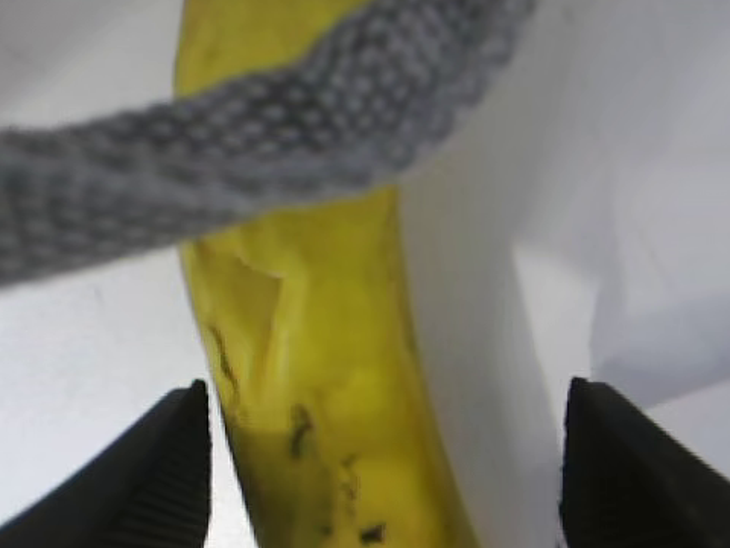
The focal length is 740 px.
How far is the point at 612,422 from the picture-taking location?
10.0 cm

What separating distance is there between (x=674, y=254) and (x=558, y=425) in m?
0.04

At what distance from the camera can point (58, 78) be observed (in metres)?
0.14

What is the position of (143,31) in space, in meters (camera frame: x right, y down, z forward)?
(-0.041, -0.045, 0.141)

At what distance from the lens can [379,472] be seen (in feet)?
0.37

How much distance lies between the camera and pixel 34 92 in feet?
0.48

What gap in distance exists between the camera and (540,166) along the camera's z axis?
5.35 inches

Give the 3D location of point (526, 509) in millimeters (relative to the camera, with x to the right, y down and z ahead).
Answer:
(33, 48, 151)

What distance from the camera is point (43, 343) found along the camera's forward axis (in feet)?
0.51

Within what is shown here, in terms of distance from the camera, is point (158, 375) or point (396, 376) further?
point (158, 375)

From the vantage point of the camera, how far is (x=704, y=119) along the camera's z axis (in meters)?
0.13

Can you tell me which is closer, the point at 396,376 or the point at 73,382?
the point at 396,376

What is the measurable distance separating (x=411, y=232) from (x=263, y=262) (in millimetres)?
41

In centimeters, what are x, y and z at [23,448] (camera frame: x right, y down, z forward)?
(-7.2, 3.7, 16.2)

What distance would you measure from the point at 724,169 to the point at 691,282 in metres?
0.02

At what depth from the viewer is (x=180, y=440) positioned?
0.10m

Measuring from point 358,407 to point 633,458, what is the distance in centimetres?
3.9

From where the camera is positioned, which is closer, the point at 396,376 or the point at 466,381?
the point at 396,376

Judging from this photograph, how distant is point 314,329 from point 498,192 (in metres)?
0.05

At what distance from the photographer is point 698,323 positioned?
0.455 ft
